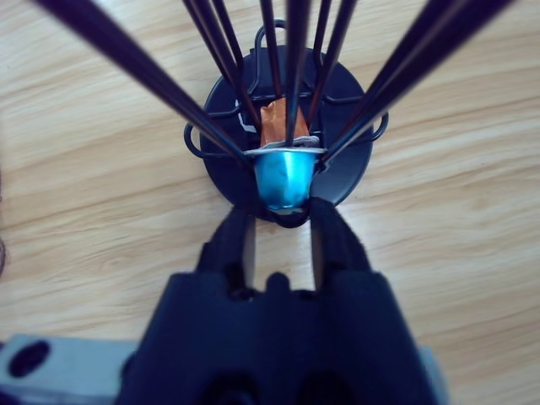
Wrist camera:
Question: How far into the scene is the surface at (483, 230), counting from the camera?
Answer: 16.8 centimetres.

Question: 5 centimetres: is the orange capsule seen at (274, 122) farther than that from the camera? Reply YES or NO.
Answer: YES.

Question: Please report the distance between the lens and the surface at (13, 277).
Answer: 17.8 centimetres.

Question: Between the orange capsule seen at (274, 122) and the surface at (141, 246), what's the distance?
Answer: 12.7 centimetres.

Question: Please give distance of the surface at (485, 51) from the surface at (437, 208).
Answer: 10.7 centimetres.

